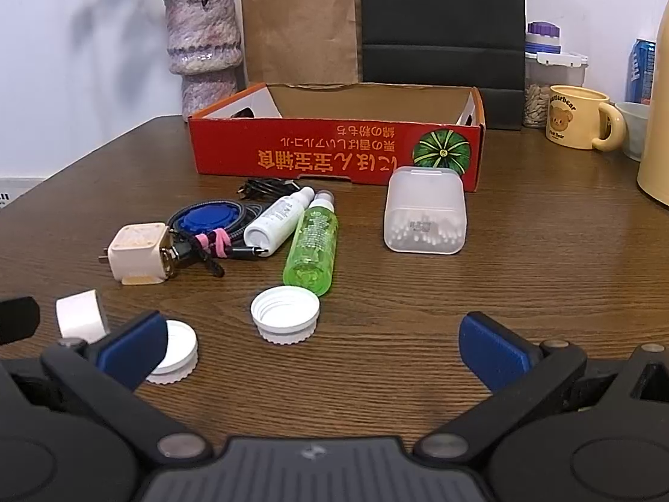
Hey, which is nearer the camera, the mottled pink vase located at <205, 52> or the orange-edged cardboard box located at <352, 131>? -> the orange-edged cardboard box
What's the depth to the white jar lid located at <285, 313>? -> 26.2 cm
Please work out how wide the white jar lid located at <285, 313> is. -> 4.0 cm
